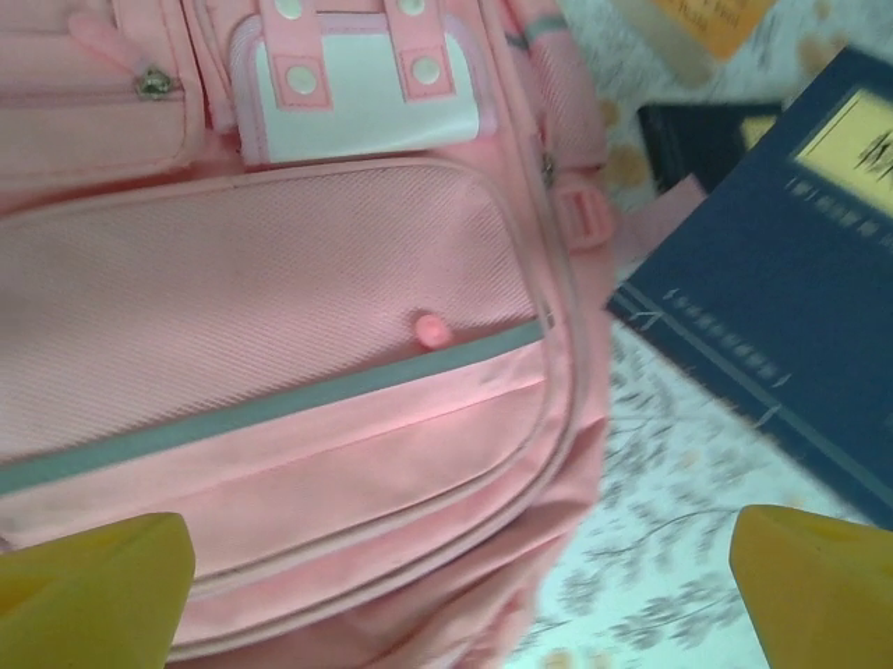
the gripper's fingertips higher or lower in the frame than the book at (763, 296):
Lower
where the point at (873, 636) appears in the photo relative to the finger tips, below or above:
Below
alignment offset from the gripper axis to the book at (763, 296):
Right: 10.9 cm, up: 0.0 cm
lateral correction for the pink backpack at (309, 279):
Left: 5.8 cm
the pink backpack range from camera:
21.1 cm
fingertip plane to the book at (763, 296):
11.0 cm
